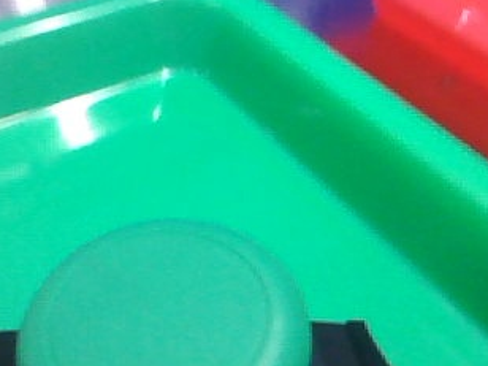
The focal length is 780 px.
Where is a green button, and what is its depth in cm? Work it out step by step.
Pixel: (165, 349)
Endpoints: (19, 350), (309, 350)
Span in the image = 309 - 19 = 290 px
Actual span ≈ 3.6 cm
Distance = focal length × actual span / span in the image = 780 × 3.6 / 290 = 9.7 cm
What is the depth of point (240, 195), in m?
0.247
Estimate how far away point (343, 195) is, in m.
0.244
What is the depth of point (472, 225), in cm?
20.8
